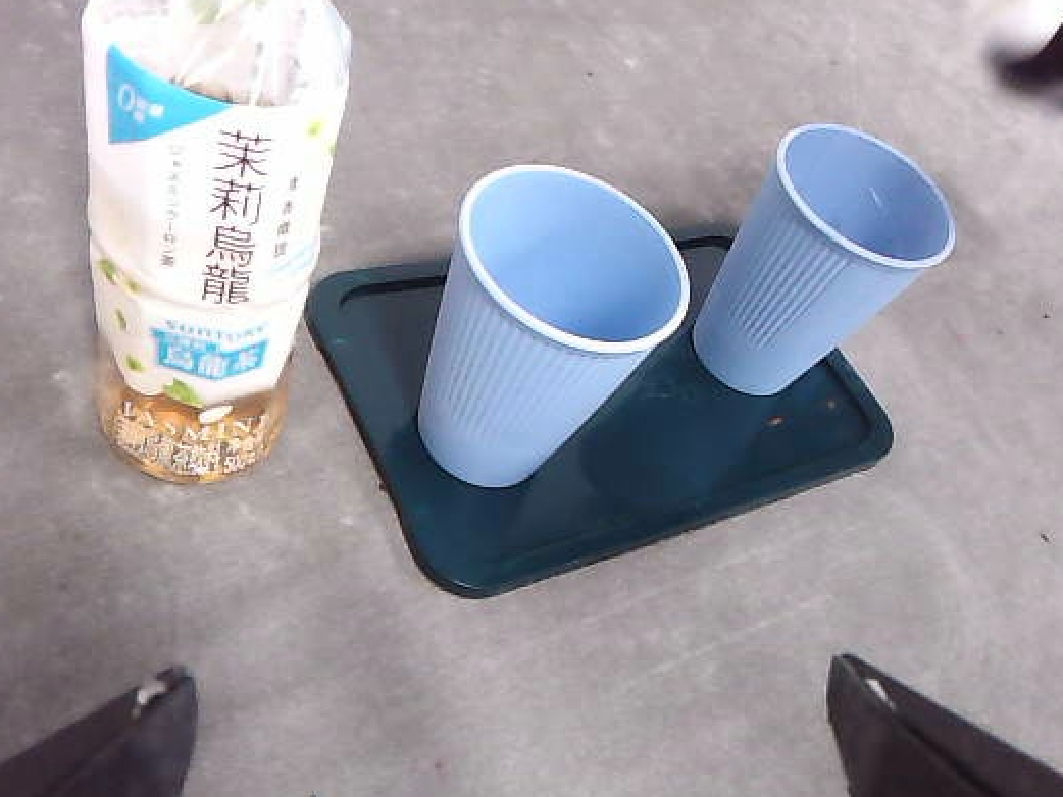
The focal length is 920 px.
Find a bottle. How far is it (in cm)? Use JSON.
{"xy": [217, 76], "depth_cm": 21.5}
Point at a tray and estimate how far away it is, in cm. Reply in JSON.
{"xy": [684, 453], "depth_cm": 43.8}
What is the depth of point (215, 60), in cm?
21.4
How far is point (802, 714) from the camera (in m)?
0.386
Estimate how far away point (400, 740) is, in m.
0.326
